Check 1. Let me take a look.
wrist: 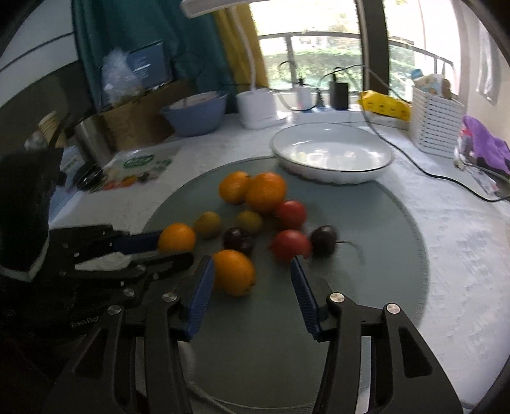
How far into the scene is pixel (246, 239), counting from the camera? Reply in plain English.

The depth is 163 mm.

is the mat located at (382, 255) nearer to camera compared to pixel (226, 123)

Yep

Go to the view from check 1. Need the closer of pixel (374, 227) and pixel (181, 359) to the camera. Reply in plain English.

It looks like pixel (181, 359) is nearer.

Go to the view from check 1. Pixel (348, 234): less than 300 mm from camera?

Yep

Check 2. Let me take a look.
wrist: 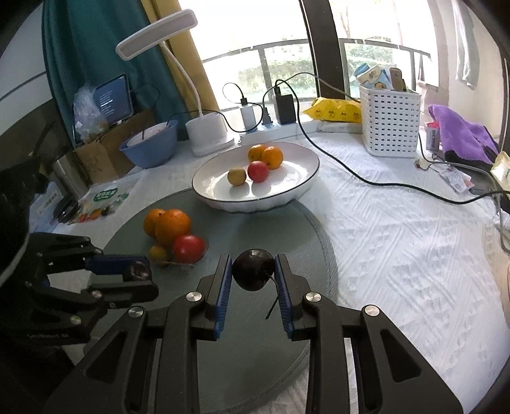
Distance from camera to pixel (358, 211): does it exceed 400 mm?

Nope

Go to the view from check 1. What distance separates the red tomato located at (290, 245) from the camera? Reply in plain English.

The red tomato located at (290, 245) sits about 144 mm away.

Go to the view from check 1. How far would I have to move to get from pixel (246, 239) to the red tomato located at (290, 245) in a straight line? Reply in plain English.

Estimated: 39 mm.

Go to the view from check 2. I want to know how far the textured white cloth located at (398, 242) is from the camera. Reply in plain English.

Close to 153 mm.

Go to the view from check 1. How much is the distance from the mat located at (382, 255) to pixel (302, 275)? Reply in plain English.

Looks like 104 mm.

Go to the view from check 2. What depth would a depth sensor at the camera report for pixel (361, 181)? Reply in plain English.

The depth is 236 mm.

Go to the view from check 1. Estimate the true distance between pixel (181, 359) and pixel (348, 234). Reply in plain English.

They're about 177 mm apart.

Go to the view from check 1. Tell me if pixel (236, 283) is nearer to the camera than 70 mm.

Nope

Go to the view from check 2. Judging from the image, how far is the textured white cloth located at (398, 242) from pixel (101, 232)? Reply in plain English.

Roughly 436 mm in a straight line.

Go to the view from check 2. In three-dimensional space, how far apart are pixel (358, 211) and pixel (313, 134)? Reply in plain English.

Close to 257 mm.

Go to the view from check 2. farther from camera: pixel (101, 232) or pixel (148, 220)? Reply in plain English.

I'd go with pixel (101, 232).

